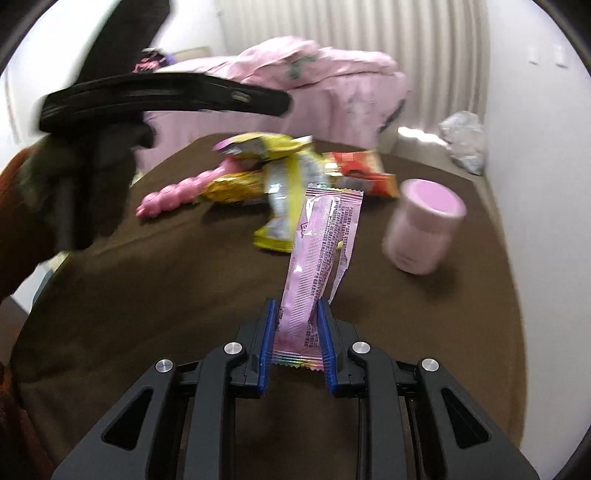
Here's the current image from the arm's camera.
Q: Compute the depth of the brown table at 148,314 in camera coordinates.
A: 15 cm.
Q: Find the distance between the pink caterpillar toy at 174,194 and the camera.
A: The camera is 23 cm from the pink caterpillar toy at 174,194.
Q: How far off is the yellow wrapper at 284,185 from whoever took this picture?
A: Around 22 cm.
Q: The crumpled plastic bag at 465,144 is how far from the camera?
A: It's about 113 cm away.
Q: What is the depth value of the pink cover at 314,81?
A: The depth is 38 cm.
Q: nearer the camera? the pink cup at 425,225 or the long pink wrapper at 325,229
A: The long pink wrapper, I think.
Q: Give an estimate of the distance between the pink cover at 314,81 and the pink caterpillar toy at 174,194.
A: roughly 37 cm
Q: how far away is pixel 193,258 from the camera in this shot
A: I'd estimate 19 cm.
